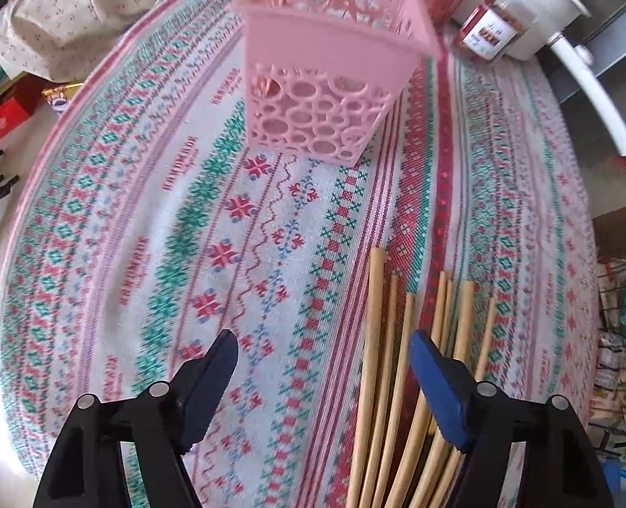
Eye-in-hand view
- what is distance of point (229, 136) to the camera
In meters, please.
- It's 0.155 meters away.
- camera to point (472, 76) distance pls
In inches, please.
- That's 8.4 inches.
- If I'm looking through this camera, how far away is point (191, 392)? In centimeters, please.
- It's 7.0 centimeters away.
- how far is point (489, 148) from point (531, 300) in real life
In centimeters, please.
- Somewhere around 13.2 centimeters.
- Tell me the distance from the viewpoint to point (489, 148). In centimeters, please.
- That's 19.2 centimeters.
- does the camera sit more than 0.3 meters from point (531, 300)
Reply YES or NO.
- NO
